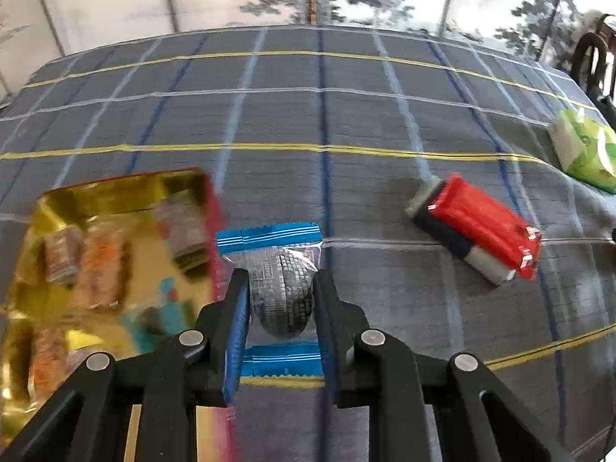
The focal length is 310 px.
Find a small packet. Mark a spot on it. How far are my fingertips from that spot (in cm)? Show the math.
Where the fingertips would meet: pixel (282, 280), depth ≈ 13.1 cm
Small packet: pixel (280, 256), depth ≈ 12.2 cm
Forward = object depth - fingertip depth = 12.2 - 13.1 = -0.9 cm
Right of the fingertips ≈ -0.1 cm
Down from the fingertips ≈ -1.2 cm
Straight-line distance = sqrt(forward^2 + right^2 + down^2) = sqrt((-0.9)^2 + (-0.1)^2 + (-1.2)^2) = 1.5 cm
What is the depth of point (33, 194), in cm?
29.4
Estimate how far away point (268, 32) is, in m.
0.505
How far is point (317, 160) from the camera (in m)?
0.305
